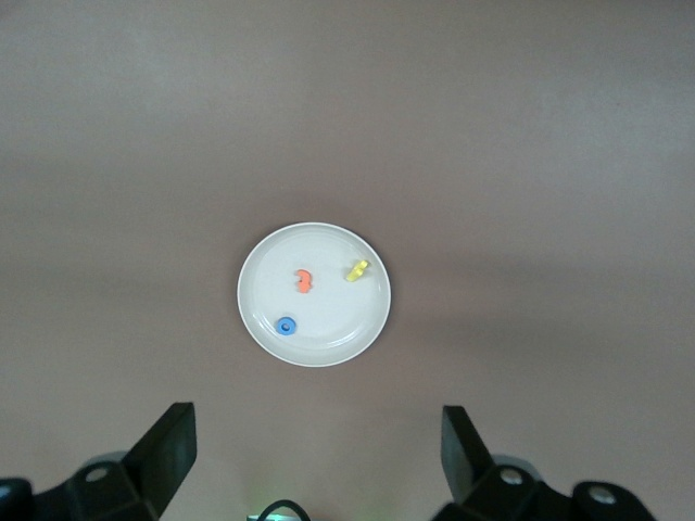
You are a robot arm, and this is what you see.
1. The spot at <382, 389> is how far from the camera in inches? Round it.
24 in
2. How far is the spot at <624, 204> from where the picture was taken in inches? Round it.
21 in
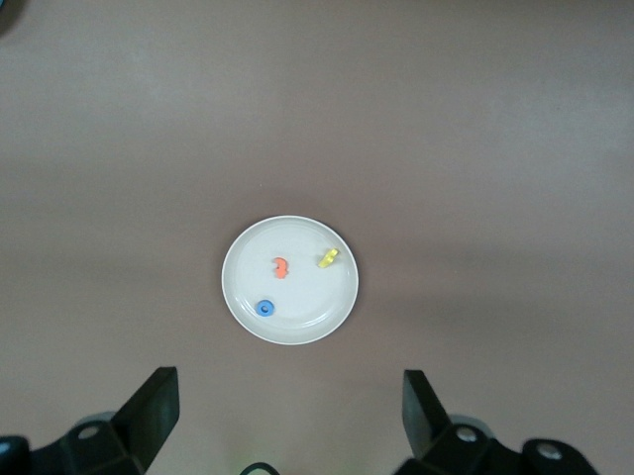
3. The spot at <362, 284> is how far from the camera in inches? Round it.
23 in
4. How far is the spot at <394, 295> from where the picture was taken in inches? Round it.
23 in
